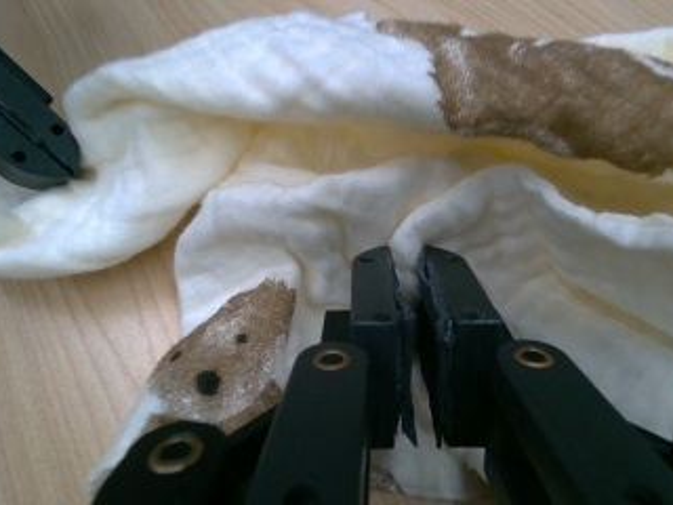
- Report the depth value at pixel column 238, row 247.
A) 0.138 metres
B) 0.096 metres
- B)
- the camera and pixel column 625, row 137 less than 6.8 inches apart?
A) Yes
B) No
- A)
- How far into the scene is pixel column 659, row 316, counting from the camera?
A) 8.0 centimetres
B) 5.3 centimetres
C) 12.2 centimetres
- A)
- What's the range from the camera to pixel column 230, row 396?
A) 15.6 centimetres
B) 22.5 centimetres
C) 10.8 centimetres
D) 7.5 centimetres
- D)
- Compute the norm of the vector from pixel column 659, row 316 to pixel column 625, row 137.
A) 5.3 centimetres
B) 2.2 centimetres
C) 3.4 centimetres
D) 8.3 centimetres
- C)
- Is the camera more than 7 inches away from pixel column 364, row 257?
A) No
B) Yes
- A)
